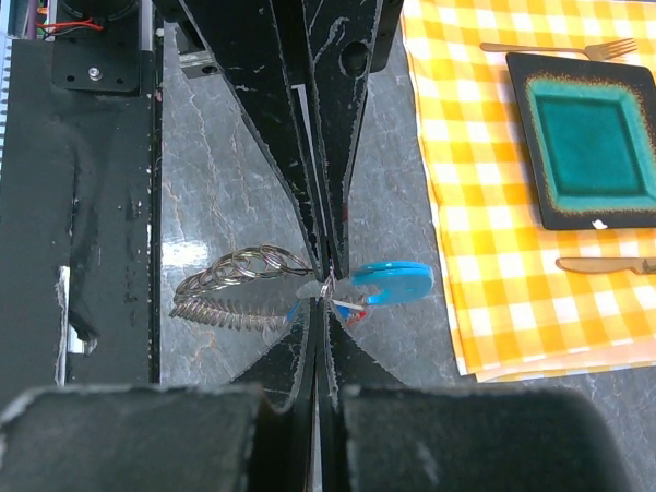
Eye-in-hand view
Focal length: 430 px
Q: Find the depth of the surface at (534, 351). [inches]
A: 15.9
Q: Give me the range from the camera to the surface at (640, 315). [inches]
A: 17.4
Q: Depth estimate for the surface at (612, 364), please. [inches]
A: 16.6
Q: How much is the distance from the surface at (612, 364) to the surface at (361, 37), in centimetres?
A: 45.2
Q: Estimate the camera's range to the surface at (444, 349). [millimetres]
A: 389
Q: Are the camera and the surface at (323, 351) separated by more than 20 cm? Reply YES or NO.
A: NO.
